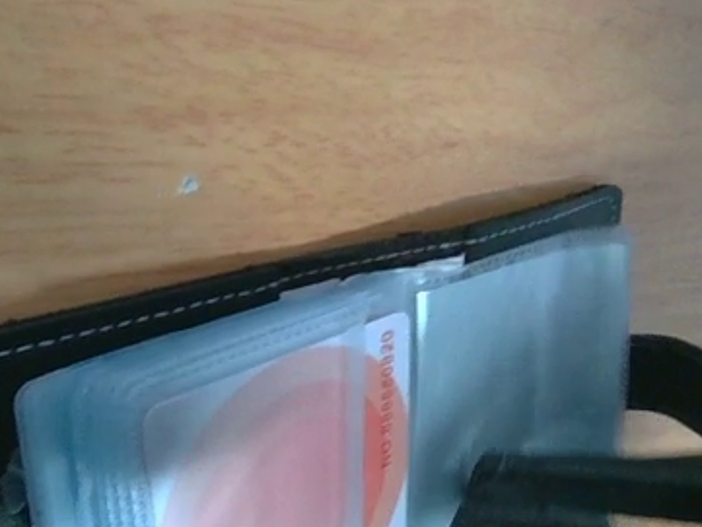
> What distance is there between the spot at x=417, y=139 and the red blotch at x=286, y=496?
6.9 cm
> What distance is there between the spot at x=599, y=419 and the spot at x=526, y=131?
7.7 cm
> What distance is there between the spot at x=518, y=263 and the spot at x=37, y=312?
9.8 cm
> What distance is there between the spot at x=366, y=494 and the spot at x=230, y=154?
6.4 cm
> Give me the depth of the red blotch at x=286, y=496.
12.1 cm
